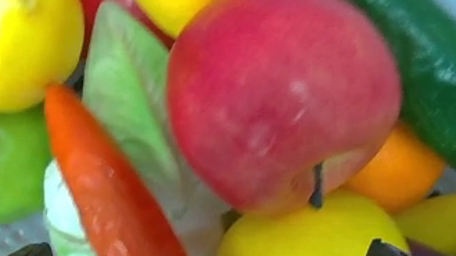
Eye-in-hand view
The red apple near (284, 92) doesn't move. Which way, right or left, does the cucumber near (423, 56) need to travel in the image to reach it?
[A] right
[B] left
B

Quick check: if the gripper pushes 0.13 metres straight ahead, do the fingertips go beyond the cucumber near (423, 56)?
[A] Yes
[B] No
A

